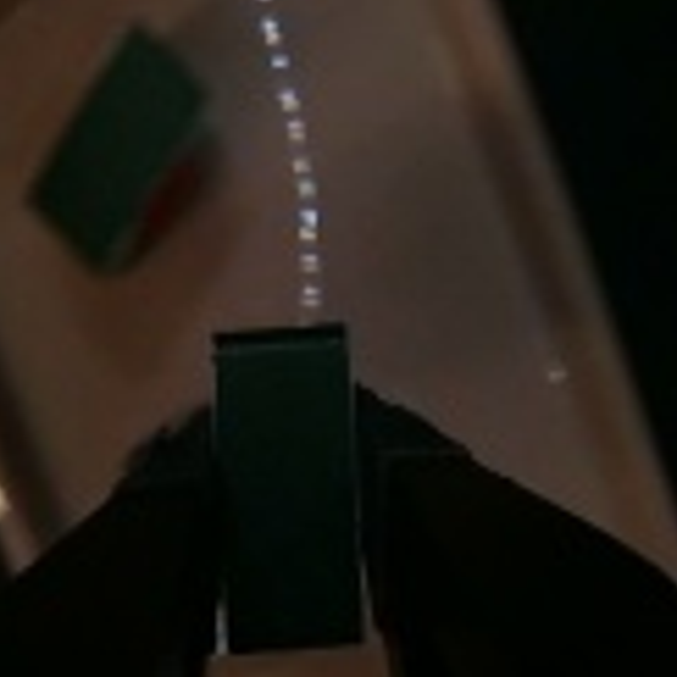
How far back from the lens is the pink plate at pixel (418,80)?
Roughly 21.5 cm.
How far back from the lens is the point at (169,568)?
Roughly 9.2 cm.
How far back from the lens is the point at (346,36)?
Roughly 21.2 cm.
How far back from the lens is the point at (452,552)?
Roughly 9.5 cm.
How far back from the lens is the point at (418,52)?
Roughly 21.5 cm.
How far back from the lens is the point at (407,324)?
Roughly 21.8 cm.
